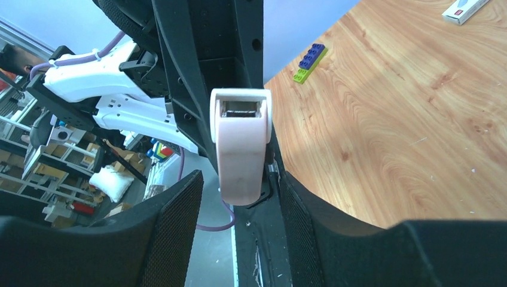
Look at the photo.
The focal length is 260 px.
Q1. What is the remaining forward travel for the fingers to reach the white box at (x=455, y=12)?
A1. 30.9 centimetres

Q2. In this wrist-cam shot, is the white box on the left or the right side of the fingers?
A2. right

